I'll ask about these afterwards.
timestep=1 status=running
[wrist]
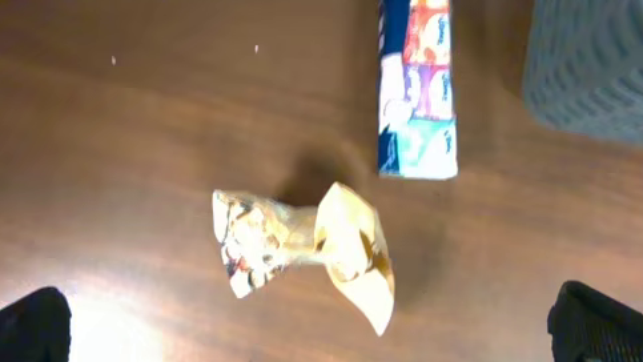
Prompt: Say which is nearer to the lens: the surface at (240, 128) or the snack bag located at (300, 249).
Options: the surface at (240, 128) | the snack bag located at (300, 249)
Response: the snack bag located at (300, 249)

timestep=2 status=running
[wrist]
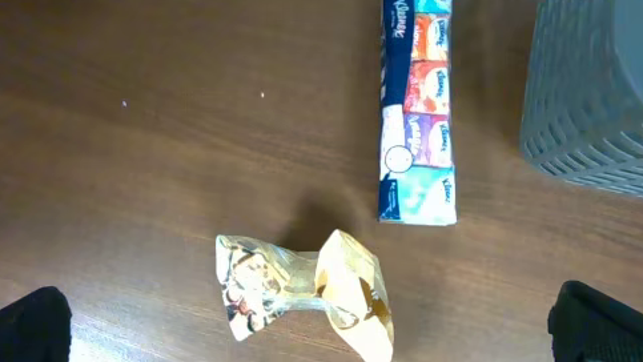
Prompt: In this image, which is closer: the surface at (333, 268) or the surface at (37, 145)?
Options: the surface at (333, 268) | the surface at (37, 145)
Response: the surface at (333, 268)

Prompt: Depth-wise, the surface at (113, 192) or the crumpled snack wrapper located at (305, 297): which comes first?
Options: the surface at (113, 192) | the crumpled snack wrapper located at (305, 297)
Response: the crumpled snack wrapper located at (305, 297)

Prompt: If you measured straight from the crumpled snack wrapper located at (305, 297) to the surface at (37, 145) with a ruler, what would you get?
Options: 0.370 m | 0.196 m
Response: 0.370 m

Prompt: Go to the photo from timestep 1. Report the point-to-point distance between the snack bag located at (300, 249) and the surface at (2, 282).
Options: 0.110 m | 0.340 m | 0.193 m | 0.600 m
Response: 0.340 m

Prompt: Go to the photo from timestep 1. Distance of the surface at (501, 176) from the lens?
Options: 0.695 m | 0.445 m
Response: 0.445 m

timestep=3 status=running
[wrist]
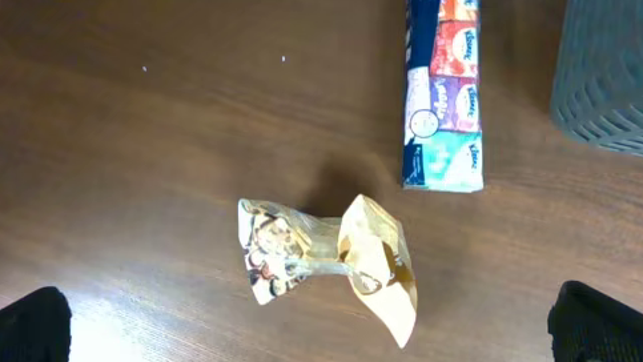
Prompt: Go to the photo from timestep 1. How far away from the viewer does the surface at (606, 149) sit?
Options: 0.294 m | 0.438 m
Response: 0.438 m

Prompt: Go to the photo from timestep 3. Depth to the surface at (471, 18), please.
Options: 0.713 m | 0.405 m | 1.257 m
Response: 0.405 m

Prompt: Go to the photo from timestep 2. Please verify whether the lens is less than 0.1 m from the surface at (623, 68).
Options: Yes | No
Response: No

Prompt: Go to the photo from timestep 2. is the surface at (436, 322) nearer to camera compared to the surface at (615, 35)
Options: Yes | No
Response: No

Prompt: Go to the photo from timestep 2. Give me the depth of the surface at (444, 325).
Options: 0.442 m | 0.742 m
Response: 0.442 m

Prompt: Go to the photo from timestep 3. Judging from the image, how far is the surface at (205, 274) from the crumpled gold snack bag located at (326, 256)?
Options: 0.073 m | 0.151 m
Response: 0.151 m

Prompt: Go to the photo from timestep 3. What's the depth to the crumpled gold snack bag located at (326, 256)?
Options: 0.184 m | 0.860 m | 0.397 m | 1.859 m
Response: 0.397 m

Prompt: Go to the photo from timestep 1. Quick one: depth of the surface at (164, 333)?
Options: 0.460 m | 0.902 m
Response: 0.460 m

